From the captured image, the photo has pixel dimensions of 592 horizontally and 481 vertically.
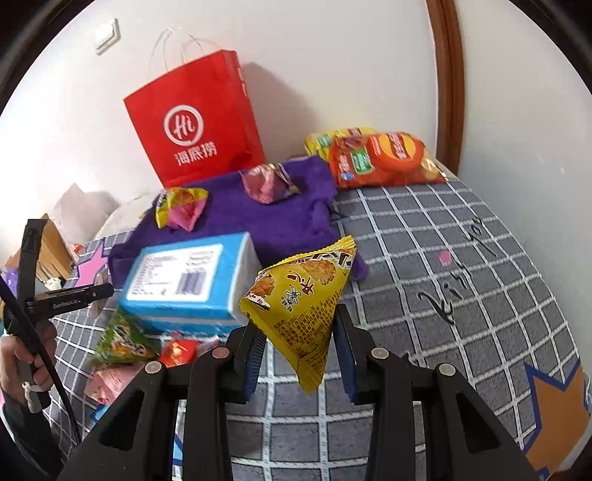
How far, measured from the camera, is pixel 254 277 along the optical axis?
0.225 meters

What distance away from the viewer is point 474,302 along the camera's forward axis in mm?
176

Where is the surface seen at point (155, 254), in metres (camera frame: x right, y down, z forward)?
(-0.167, 0.003, 0.225)

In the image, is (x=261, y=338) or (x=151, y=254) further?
(x=151, y=254)

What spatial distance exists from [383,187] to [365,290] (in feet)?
0.651

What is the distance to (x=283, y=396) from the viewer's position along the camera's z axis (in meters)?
0.158

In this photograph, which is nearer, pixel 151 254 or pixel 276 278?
pixel 276 278

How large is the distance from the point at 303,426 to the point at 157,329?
0.612 ft

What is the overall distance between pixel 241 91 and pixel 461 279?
1.522 feet

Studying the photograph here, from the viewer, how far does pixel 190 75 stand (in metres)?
0.268

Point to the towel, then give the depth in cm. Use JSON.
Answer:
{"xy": [258, 218], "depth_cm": 33.0}

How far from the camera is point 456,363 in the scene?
0.142 meters

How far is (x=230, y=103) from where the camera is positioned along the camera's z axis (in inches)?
12.56

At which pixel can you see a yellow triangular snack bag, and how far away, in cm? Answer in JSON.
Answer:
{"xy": [305, 299], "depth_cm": 9.4}

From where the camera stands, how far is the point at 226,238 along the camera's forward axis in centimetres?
21.7

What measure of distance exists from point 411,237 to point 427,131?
0.418 meters

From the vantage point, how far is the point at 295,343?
0.090 m

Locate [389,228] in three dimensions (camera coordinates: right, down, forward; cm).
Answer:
(11.2, -3.0, 27.1)

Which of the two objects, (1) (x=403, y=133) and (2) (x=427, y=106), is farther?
(2) (x=427, y=106)
